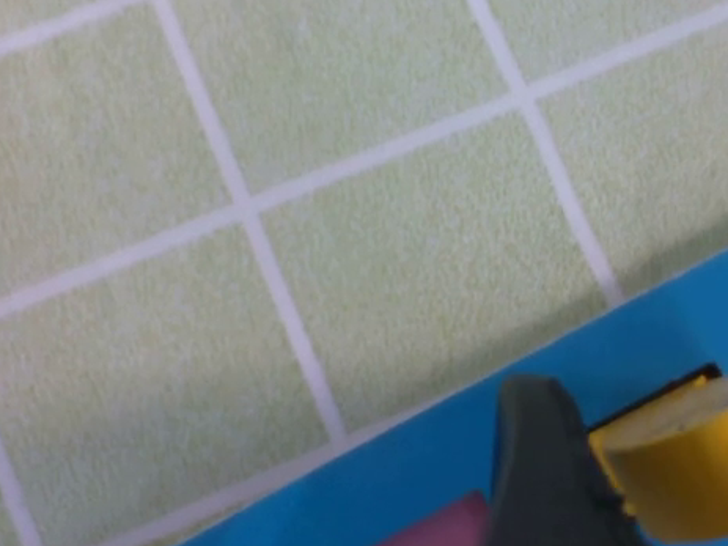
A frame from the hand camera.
distance camera the blue board at pixel column 647, row 332
(Unit: inches) Reply in plain English.

Looks like 5.4 in.

What's the camera depth reading for the point at column 371, row 255 in inches? Reply in plain English.

About 5.8 in from the camera.

What's the distance to the point at column 189, row 159 from the camera position in inches? Reply in plain English.

Around 5.9 in.

How much distance separates the camera from the point at column 239, row 312 in inches? Reply in plain English.

Depth: 5.7 in.

